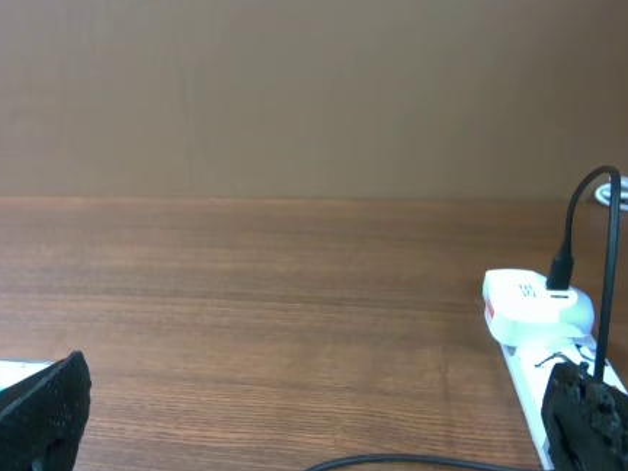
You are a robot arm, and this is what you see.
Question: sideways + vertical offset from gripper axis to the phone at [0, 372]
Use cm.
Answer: 24.1 centimetres left, then 18.6 centimetres down

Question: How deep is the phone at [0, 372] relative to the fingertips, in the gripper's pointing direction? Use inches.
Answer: ~7.7 inches

